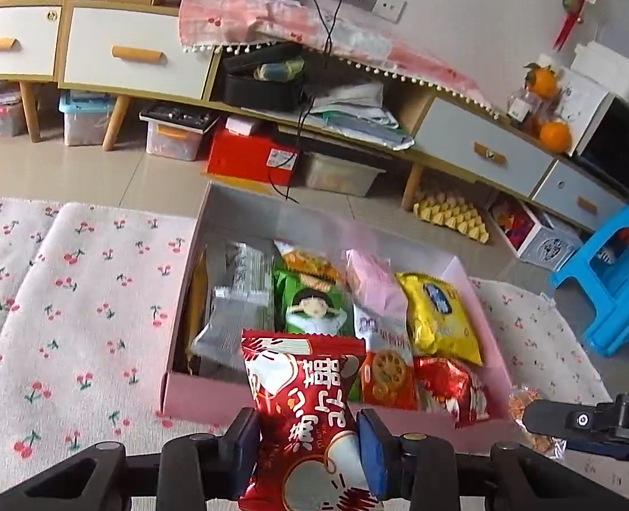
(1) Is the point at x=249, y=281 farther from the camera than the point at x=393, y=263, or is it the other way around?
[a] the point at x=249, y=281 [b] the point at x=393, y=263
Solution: b
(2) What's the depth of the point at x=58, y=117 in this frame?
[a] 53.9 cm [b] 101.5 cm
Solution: b
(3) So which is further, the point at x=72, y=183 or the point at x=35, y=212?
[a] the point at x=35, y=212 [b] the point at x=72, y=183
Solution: b
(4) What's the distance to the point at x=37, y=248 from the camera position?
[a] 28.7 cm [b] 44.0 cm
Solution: a
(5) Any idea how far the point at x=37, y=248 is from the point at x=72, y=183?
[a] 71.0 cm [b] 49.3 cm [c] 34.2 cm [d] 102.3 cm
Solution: a
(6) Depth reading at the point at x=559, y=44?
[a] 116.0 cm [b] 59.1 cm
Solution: a
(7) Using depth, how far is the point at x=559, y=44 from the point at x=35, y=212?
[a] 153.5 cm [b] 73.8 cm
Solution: a
